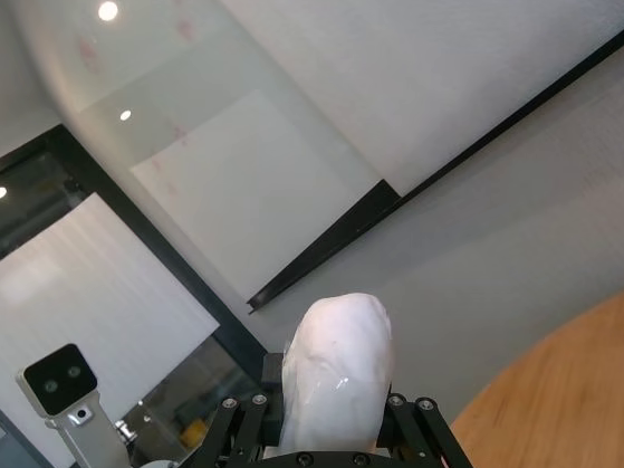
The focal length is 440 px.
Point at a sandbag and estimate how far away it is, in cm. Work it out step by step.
Location: (341, 366)
Edges: (283, 370), (391, 374)
Size in the image = √((391 - 283)² + (374 - 370)²) = 108 px
Real size ≈ 3.6 cm
Distance from the camera = focal length · real size / size in the image = 440 · 3.6 / 108 = 14.7 cm
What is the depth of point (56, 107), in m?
2.183
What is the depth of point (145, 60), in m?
1.133
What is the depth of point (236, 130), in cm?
103.0
